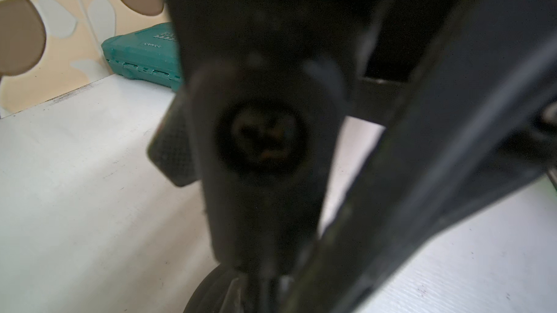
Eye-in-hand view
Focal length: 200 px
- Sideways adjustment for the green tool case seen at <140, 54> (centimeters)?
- left by 21.4 cm
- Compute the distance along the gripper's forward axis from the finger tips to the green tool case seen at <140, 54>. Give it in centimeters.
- approximately 34.5 cm
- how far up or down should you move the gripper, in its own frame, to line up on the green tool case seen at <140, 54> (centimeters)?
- up by 10.2 cm
